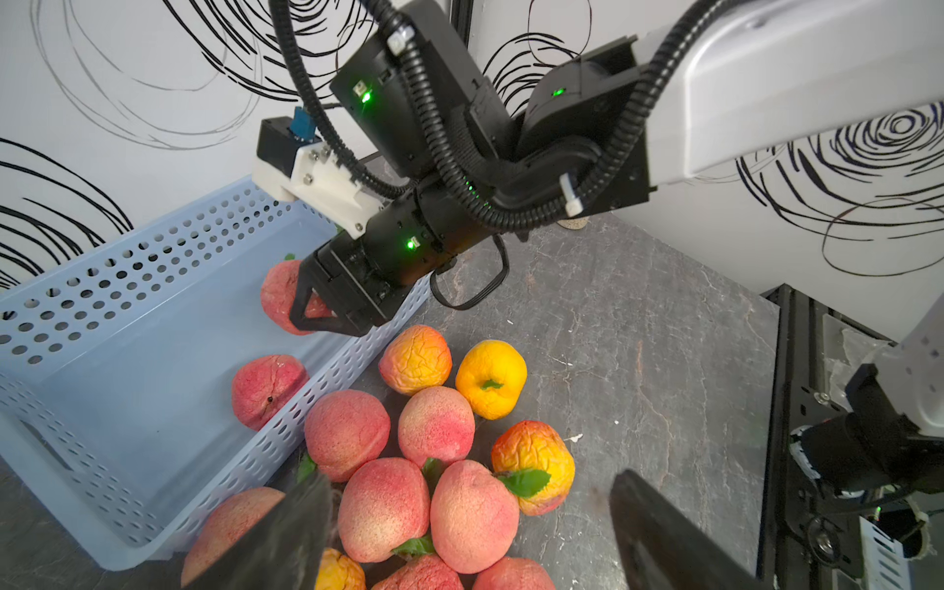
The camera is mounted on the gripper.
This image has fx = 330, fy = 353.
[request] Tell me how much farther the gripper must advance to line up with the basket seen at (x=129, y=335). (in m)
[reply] 0.228 meters from the fingertips.
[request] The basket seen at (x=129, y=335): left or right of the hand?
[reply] From what I can see, left.
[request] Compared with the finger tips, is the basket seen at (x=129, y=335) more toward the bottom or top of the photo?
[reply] The basket seen at (x=129, y=335) is nearer the top of the photo than the finger tips.
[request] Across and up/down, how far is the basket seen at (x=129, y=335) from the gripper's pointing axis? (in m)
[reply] To line the gripper up with the basket seen at (x=129, y=335) in its own frame, it should move 0.353 meters left and 0.099 meters down.
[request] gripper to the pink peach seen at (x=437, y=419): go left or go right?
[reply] Left, judging by the image.
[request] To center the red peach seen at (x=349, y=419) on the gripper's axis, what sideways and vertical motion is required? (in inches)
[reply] In the gripper frame, pointing the fingers straight at the red peach seen at (x=349, y=419) calls for a shift of 3.9 inches left and 4.6 inches down.
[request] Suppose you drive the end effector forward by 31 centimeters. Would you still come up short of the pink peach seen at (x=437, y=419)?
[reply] no
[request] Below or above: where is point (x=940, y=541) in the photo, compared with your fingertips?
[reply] Point (x=940, y=541) appears below the fingertips in the photo.
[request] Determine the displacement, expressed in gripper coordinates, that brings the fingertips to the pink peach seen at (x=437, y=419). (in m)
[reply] Using the gripper's own axes, the move from the fingertips to the pink peach seen at (x=437, y=419) is 0.026 meters left, 0.122 meters down and 0.142 meters forward.
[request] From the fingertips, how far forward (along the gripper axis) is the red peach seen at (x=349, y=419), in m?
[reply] 0.137 meters or so.
